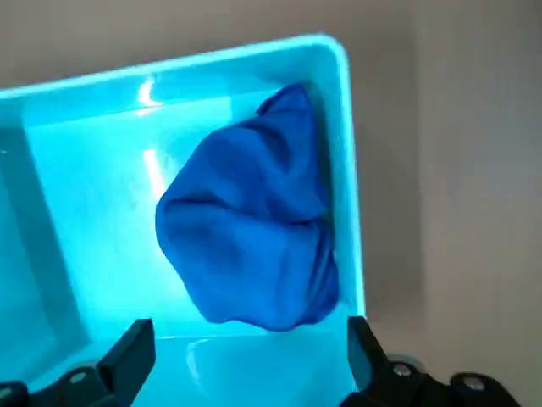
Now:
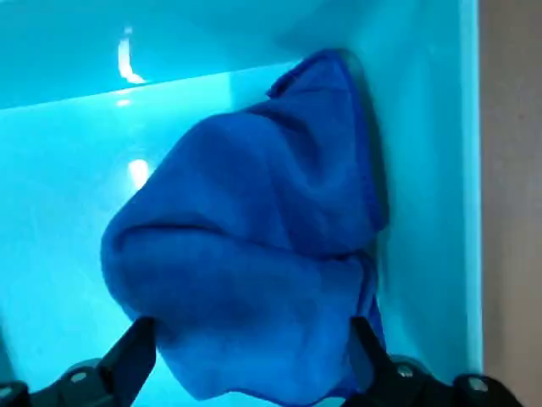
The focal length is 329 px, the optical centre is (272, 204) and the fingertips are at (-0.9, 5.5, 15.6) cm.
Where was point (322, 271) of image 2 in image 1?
[292, 233]
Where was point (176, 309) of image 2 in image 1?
[200, 257]
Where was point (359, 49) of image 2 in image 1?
[318, 83]
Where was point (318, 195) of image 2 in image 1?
[289, 183]
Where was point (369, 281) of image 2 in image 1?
[325, 240]
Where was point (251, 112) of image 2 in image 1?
[246, 126]
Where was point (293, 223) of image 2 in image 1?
[272, 200]
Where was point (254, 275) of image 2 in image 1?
[247, 234]
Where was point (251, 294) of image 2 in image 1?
[246, 246]
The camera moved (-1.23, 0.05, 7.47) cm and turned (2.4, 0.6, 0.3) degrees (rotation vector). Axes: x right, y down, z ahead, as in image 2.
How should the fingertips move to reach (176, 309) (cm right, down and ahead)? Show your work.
Same point in image 1: (200, 257)
Lens distortion: small
Corrected for the turn = (200, 257) rotated by (-2.4, -0.6, -0.3) degrees = (196, 272)
Parallax in y = 272 - 309 = -37 px
Pixels from centre = 272 - 204 = 68 px
Depth = (focal length * move down - pixels from centre * move ahead) / parallax = (329 * 0.05 - 68 * 7.47) / (-37) = (16.45 - 507.96) / (-37) = -491.51 / (-37) = 13.3 cm
Right of the camera = (x - centre x) * depth / focal length = (176 - 272) * 13.3 / 329 = -3.9 cm
Down from the camera = (y - centre y) * depth / focal length = (309 - 204) * 13.3 / 329 = 4.2 cm
Offset = (right, down, depth) - fingertips = (-3.9, 4.2, 13.3) - (-0.9, 5.5, 15.6) = (-3.0, -1.3, -2.3) cm
Between the fingers? maybe
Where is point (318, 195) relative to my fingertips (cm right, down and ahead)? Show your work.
Same point in image 1: (289, 183)
Lens distortion: small
Corrected for the turn = (289, 183) rotated by (-2.4, -0.6, -0.3) degrees = (285, 197)
Parallax in x = 285 - 318 = -33 px
Pixels from centre = 285 - 272 = 13 px
Depth = (focal length * move right - pixels from centre * move ahead) / parallax = (329 * (-1.23) - 13 * 7.47) / (-33) = (-404.67 - 97.11) / (-33) = -501.78 / (-33) = 15.2 cm
Right of the camera = (x - centre x) * depth / focal length = (318 - 272) * 15.2 / 329 = 2.1 cm
Down from the camera = (y - centre y) * depth / focal length = (195 - 204) * 15.2 / 329 = -0.4 cm
Offset = (right, down, depth) - fingertips = (2.1, -0.4, 15.2) - (-0.9, 5.5, 15.6) = (3.0, -5.9, -0.4) cm
Between the fingers? no
